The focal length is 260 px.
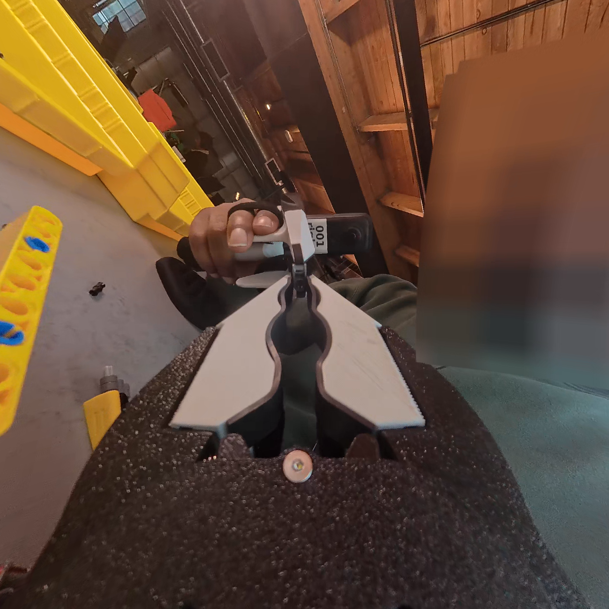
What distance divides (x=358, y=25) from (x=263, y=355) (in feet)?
14.817

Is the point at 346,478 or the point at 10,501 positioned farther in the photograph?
the point at 10,501

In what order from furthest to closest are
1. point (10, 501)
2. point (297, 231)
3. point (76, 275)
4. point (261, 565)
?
point (76, 275), point (297, 231), point (10, 501), point (261, 565)

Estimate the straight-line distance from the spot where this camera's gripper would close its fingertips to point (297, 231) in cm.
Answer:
3.5

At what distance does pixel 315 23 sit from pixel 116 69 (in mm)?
2565

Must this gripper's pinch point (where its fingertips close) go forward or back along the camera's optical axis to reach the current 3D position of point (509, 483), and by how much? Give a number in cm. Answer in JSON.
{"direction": "back", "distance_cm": 9.9}

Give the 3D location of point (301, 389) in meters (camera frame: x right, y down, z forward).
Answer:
(-0.004, 0.102, 0.307)

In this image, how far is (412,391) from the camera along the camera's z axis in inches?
2.84

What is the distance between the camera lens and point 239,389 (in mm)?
72

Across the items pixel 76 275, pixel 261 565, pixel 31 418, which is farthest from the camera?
pixel 76 275

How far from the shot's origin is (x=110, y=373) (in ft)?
0.454

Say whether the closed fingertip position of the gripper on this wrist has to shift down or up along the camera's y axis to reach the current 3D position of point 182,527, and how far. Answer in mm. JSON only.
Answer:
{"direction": "down", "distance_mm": 53}

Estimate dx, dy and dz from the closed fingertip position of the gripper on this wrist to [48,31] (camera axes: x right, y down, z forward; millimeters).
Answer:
(-318, -324, 165)

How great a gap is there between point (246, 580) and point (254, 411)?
0.104ft

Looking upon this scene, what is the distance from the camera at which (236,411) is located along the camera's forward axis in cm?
6.6

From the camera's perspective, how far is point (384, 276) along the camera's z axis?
45.4 centimetres

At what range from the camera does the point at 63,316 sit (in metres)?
0.154

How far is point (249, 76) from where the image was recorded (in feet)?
15.709

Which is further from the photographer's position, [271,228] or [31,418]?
[271,228]

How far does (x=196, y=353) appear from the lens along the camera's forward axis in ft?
0.276

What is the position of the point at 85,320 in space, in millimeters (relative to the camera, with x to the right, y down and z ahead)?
(-143, 11, 167)

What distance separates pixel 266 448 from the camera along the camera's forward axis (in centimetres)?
24.1

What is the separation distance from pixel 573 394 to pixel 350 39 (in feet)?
15.190

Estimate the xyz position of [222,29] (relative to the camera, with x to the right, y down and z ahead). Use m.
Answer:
(-1.322, -4.419, 4.104)

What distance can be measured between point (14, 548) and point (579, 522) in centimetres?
29.2

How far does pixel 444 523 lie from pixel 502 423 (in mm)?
243

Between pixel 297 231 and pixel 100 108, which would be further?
pixel 100 108
